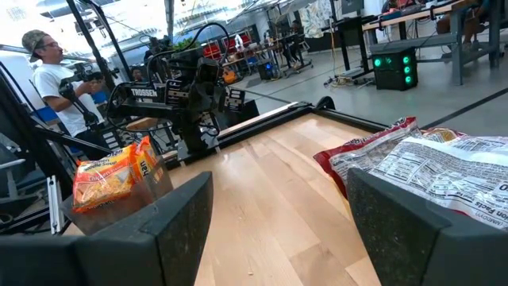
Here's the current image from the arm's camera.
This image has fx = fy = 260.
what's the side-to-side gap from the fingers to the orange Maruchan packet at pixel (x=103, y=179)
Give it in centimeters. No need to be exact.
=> 28 cm left
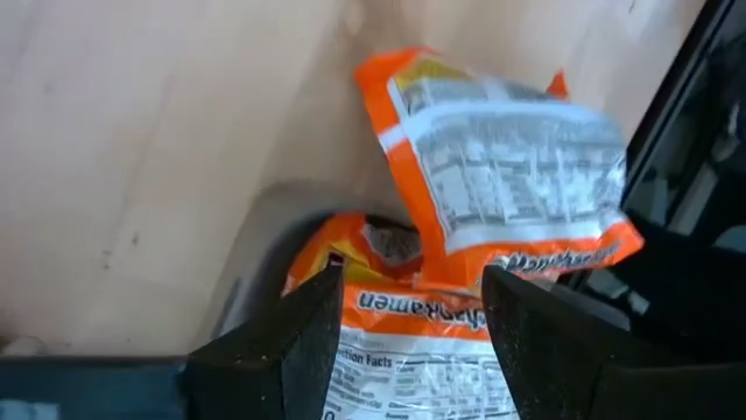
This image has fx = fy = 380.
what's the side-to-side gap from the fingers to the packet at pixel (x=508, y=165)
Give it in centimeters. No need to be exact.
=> 4 cm right
